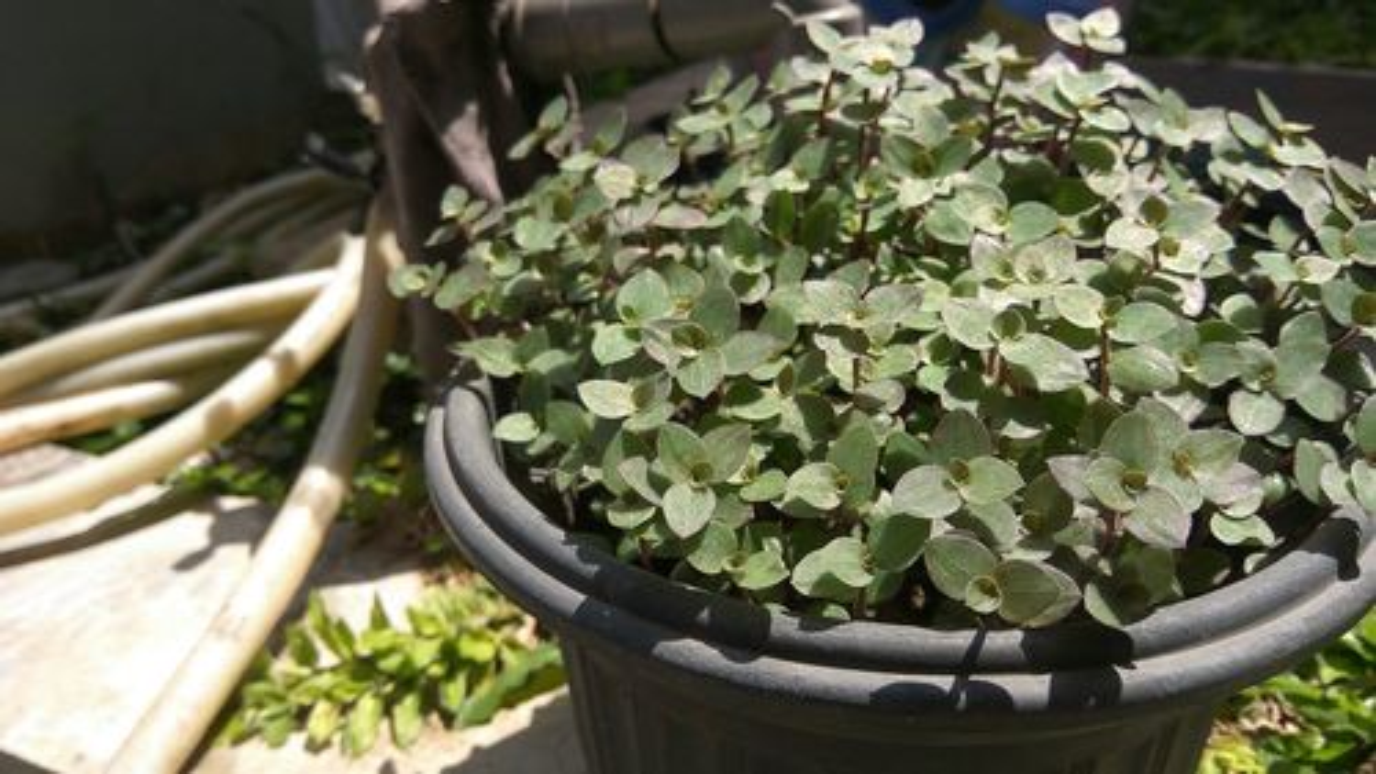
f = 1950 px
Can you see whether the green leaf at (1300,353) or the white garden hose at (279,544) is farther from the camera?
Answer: white garden hose
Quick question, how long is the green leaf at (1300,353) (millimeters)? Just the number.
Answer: 24
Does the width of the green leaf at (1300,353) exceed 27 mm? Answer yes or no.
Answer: no
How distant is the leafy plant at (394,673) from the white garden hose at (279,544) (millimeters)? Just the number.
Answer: 67
